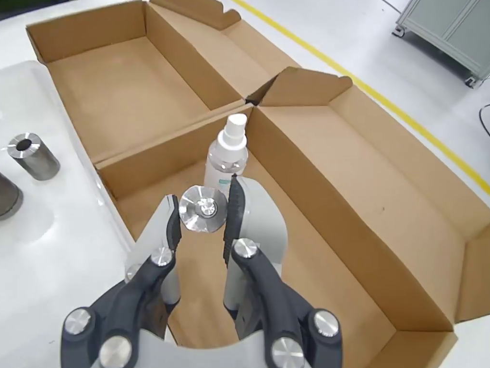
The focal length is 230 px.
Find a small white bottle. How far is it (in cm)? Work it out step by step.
Location: (227, 157)
Edges: (211, 143), (246, 161)
Apparent size = sqrt((246 - 211)^2 + (161 - 143)^2) = 39 px
True size ≈ 3.7 cm
Depth = focal length * true size / apparent size = 230 * 3.7 / 39 = 21.8 cm
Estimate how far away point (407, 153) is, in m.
0.353
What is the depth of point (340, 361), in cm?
6.0
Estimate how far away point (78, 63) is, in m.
0.409
